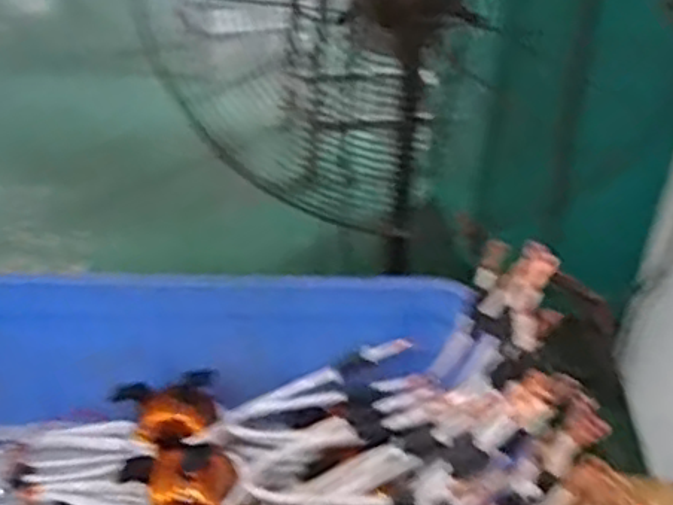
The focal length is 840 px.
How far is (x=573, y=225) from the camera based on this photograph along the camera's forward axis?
7.100 feet

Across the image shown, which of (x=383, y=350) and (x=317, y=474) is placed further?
(x=383, y=350)

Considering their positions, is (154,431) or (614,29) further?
(614,29)

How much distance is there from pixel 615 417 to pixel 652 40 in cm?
87.1

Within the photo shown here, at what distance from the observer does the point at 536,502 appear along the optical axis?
568 mm

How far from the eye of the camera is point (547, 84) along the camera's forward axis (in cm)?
200.7

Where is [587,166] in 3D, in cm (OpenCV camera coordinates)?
(60.5, -20.8, 206.6)

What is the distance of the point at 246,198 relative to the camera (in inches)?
94.88

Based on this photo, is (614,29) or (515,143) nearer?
(614,29)

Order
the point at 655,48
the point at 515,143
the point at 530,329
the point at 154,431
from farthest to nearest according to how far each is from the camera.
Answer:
the point at 515,143 > the point at 655,48 > the point at 154,431 > the point at 530,329

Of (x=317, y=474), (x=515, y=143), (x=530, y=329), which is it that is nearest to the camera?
(x=530, y=329)

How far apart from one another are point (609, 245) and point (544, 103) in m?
0.427

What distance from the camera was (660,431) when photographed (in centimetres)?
159.0

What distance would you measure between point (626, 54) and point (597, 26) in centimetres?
9.0

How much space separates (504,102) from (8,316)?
4.987 ft

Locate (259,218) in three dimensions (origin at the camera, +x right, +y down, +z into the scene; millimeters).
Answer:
(-219, -96, 2384)

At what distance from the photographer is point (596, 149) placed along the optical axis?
2.038 meters

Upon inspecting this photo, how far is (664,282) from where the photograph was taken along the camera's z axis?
1690 millimetres

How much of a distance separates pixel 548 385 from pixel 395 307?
0.247 meters

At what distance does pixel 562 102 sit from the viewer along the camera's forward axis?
2.005 meters

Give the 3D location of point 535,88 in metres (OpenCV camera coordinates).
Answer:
(0.470, -0.388, 2.023)

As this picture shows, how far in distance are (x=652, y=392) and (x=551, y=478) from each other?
1.181 m

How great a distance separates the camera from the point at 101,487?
31.93 inches
